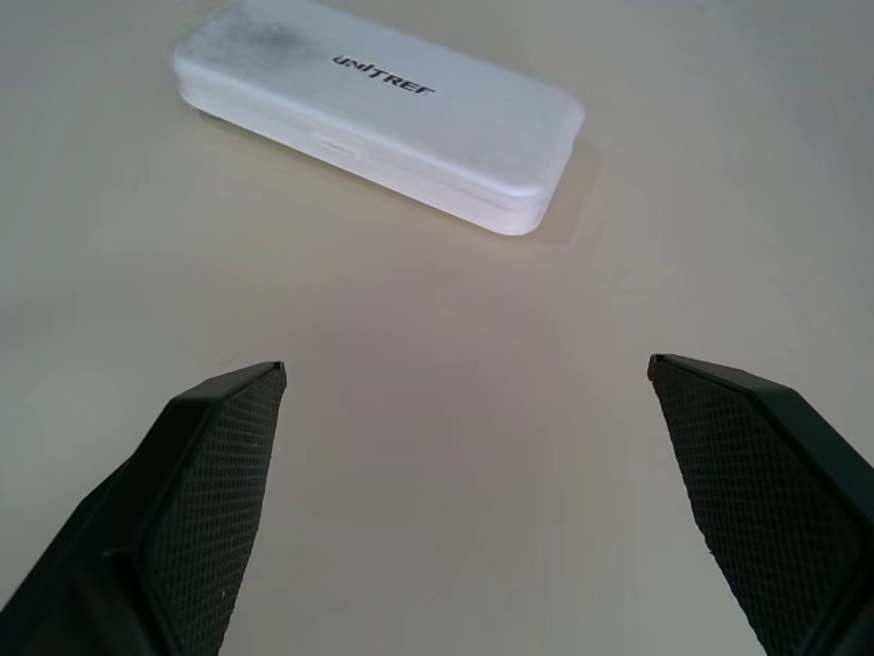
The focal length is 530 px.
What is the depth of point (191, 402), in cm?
7.2
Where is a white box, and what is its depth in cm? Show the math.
Location: (377, 110)
Endpoints: (195, 28), (562, 175)
Span in the image = sqrt((562 - 195)**2 + (175 - 28)**2) = 395 px
True span ~ 17.9 cm
Distance = focal length * true span / span in the image = 530 * 17.9 / 395 = 24.0 cm
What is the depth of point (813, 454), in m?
0.062
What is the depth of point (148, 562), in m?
0.055
